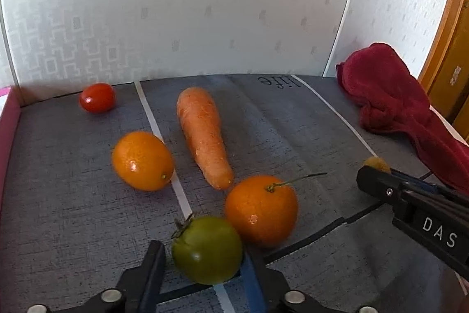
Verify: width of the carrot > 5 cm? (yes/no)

No

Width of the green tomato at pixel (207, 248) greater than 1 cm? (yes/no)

Yes

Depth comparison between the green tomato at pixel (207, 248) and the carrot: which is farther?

carrot

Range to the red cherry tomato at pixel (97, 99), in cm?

18.9

